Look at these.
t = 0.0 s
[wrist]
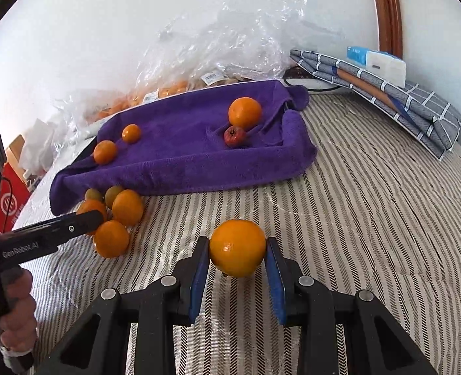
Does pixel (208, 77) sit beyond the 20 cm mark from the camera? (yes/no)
Yes

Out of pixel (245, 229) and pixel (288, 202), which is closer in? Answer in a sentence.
Pixel (245, 229) sits closer.

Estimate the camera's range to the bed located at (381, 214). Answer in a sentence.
The depth is 13.0 cm.

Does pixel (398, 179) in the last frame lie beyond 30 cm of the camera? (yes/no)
No

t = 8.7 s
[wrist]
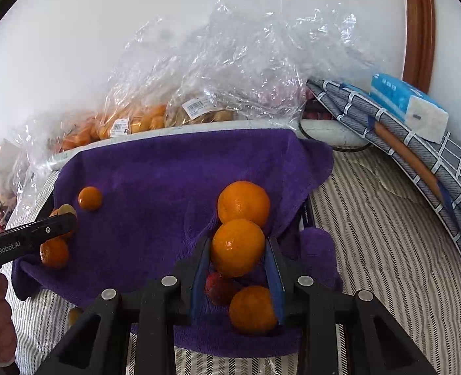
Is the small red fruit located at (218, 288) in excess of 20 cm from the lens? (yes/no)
No

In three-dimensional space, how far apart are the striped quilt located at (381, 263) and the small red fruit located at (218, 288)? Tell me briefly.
13.6 cm or so.

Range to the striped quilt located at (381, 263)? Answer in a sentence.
I'd say 12.7 cm.

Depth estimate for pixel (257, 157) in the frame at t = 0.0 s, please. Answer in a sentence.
It's 15.9 cm away.

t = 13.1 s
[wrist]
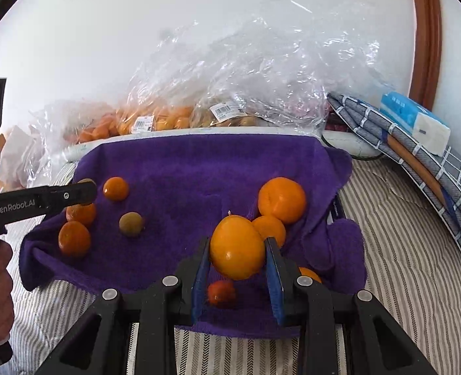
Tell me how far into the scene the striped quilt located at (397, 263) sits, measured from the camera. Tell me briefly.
Estimated at 13.3 cm.

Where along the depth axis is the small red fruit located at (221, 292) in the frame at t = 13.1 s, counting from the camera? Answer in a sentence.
That's 11.9 cm.

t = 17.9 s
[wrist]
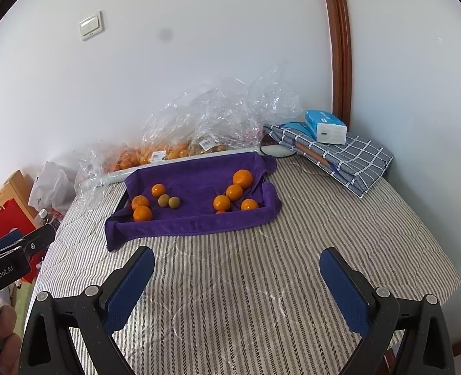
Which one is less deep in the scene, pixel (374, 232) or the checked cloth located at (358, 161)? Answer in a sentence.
That's pixel (374, 232).

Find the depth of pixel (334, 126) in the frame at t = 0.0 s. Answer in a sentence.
I'd estimate 23.0 cm.

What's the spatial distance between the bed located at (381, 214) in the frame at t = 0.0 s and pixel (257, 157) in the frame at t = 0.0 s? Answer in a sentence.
The distance is about 11.4 cm.

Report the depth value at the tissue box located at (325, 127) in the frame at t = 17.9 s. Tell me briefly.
46.7 cm from the camera.

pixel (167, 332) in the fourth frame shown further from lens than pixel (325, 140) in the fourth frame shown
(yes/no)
No

